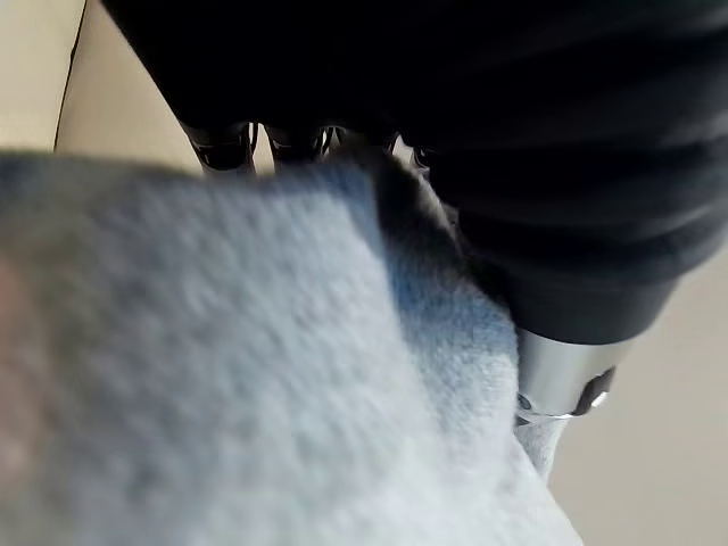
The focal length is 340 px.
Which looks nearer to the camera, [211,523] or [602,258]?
[211,523]

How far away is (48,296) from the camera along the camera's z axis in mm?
44

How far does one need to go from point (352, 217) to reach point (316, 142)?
0.05m

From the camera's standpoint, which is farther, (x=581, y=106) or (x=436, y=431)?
(x=436, y=431)

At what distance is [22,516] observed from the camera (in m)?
0.04

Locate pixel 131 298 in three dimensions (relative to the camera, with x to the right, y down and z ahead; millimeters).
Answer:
(-32, 2, 46)

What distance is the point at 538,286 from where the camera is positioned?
3.06 inches

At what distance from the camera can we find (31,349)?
0.04m

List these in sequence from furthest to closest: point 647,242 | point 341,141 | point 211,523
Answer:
point 341,141, point 647,242, point 211,523

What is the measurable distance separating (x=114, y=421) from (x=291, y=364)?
22mm

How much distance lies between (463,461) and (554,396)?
0.04 metres

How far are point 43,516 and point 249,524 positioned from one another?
0.85 inches

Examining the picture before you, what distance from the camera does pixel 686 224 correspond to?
0.06 meters

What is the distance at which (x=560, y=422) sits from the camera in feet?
0.35

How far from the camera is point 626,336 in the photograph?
0.08m

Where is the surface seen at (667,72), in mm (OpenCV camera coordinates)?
(39, -28, 45)

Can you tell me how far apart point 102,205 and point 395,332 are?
5.4 cm

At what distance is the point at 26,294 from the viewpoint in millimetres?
43

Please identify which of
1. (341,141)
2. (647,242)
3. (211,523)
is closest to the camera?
(211,523)

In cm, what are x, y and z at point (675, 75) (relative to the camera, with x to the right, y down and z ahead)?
(4.0, -2.8, 4.5)

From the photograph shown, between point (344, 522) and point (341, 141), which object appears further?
point (341, 141)

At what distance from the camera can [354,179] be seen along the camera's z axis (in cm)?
7.5
